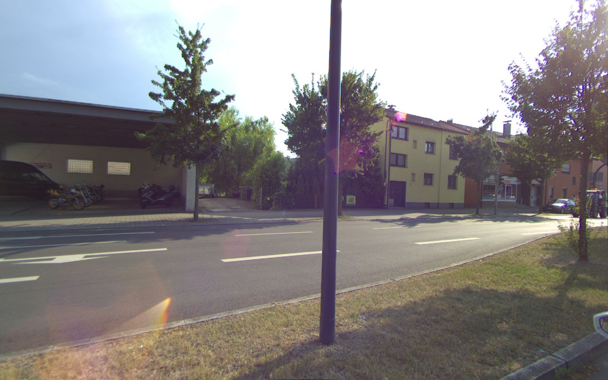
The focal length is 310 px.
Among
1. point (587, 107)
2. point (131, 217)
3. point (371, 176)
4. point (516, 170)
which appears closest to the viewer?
point (587, 107)

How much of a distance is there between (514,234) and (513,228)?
8.95ft

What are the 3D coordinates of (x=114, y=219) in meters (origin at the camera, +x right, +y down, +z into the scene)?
(-8.00, 1.09, 12.99)

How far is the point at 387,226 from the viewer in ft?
42.9

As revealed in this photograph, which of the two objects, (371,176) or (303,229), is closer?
(303,229)

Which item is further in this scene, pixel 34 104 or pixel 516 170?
pixel 516 170

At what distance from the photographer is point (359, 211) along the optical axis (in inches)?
821

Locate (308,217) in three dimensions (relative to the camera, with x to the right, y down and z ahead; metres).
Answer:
(0.12, 1.26, 16.35)

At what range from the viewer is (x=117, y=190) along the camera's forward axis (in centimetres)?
3217

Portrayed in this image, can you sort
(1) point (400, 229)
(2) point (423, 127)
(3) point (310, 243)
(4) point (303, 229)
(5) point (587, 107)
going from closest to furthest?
(5) point (587, 107), (3) point (310, 243), (4) point (303, 229), (1) point (400, 229), (2) point (423, 127)

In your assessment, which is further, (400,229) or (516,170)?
(516,170)

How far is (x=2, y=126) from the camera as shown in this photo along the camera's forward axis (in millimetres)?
19235

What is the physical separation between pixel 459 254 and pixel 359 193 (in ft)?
56.3

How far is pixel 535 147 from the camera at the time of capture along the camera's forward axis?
22.5ft

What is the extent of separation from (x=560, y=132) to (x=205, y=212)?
1483 centimetres

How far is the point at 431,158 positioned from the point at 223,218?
21180 millimetres

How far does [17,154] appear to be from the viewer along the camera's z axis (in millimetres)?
28720

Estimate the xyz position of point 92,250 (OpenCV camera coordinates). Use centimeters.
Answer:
(-486, 127, 710)

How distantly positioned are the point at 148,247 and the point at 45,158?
30.7 metres

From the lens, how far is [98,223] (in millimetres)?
11875

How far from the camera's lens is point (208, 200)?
69.3ft

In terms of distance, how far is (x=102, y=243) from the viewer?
25.9ft

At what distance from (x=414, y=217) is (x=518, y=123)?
36.8ft
